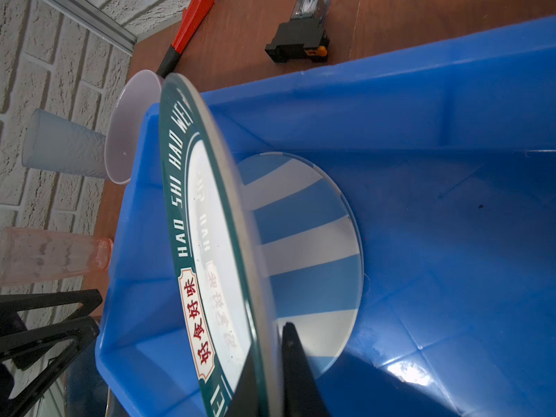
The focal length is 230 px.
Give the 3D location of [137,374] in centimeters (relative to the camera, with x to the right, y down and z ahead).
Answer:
(-12.5, 13.7, 20.8)

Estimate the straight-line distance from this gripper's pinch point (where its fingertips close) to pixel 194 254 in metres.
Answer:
0.11

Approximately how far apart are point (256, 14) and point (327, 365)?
389mm

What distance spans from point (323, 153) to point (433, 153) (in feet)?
0.29

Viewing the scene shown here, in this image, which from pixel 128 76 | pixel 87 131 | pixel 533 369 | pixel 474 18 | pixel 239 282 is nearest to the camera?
pixel 239 282

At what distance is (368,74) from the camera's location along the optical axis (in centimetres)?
11.5

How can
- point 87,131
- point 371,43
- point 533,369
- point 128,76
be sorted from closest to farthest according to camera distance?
point 533,369, point 371,43, point 87,131, point 128,76

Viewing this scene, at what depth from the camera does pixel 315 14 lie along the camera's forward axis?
24.0 centimetres

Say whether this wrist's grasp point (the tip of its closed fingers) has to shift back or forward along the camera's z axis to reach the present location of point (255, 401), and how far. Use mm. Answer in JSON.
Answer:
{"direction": "back", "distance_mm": 35}

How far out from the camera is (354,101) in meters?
0.14

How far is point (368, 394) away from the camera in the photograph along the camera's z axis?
179 mm

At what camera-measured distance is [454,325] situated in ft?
0.52

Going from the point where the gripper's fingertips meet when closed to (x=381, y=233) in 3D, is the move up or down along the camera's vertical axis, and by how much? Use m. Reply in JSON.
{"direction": "up", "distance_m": 0.030}

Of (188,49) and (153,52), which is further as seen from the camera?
(153,52)

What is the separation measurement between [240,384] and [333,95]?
0.14 meters

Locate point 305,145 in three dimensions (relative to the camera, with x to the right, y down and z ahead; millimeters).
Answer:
(26, -56, 220)

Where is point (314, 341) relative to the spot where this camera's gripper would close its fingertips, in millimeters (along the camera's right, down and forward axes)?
(32, 55, 101)

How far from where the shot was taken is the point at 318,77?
0.429 feet

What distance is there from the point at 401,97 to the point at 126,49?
709mm

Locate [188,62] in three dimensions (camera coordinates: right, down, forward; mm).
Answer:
(-151, -231, 388)

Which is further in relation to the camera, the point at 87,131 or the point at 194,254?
the point at 87,131

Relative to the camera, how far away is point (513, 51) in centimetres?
8.6

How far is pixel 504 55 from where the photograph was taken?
3.45 inches

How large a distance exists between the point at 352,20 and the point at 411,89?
0.555 feet

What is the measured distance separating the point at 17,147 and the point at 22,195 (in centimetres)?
9.1

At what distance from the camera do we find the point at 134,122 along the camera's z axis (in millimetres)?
378

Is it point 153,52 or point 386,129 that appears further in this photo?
point 153,52
